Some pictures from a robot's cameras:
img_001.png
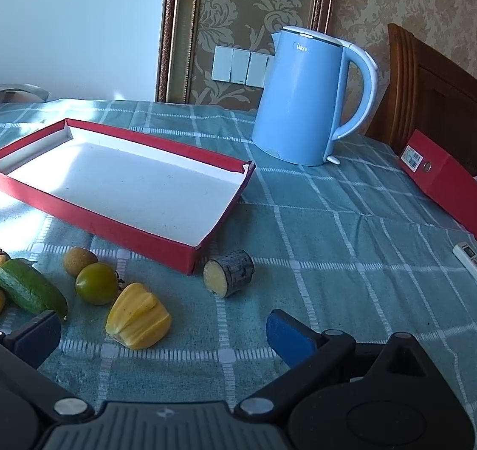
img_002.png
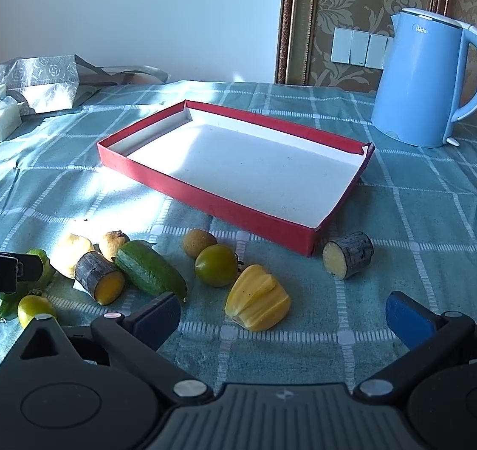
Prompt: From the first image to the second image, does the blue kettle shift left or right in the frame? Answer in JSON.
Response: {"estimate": "right"}

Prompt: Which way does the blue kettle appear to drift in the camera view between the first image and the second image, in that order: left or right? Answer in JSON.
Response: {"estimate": "right"}

